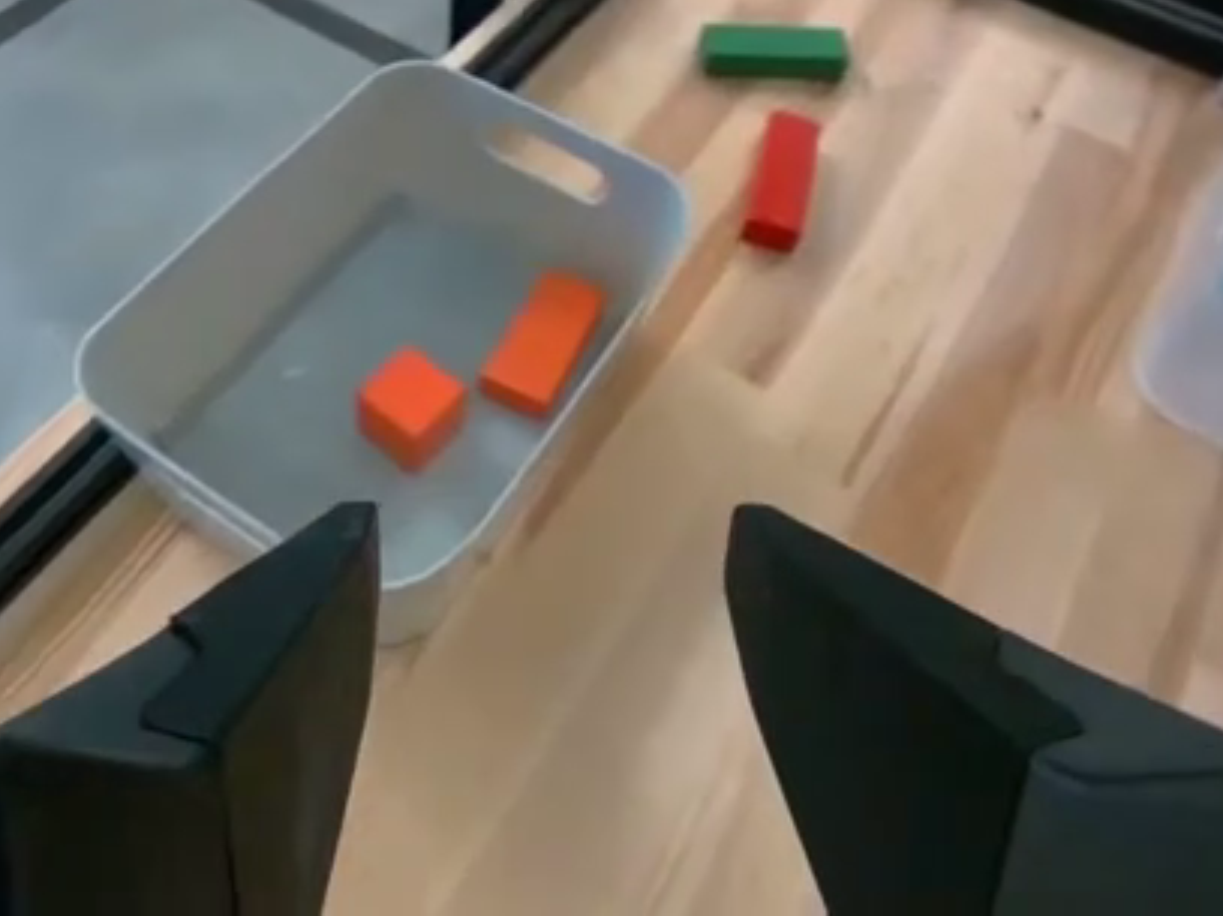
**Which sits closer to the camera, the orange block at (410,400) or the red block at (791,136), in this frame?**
Closer: the orange block

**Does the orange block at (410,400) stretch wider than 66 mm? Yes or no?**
No.

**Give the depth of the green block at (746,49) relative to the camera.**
About 503 mm from the camera.

